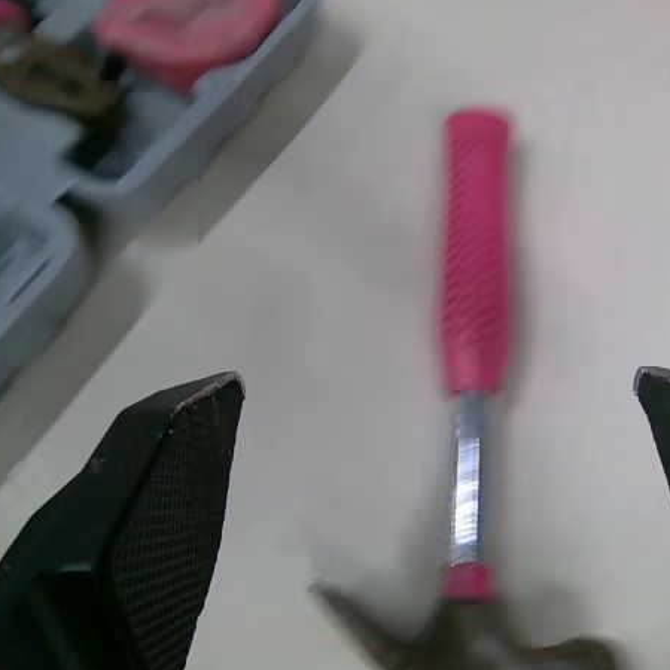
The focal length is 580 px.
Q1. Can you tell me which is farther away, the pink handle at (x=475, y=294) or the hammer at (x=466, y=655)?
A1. My answer is the pink handle.

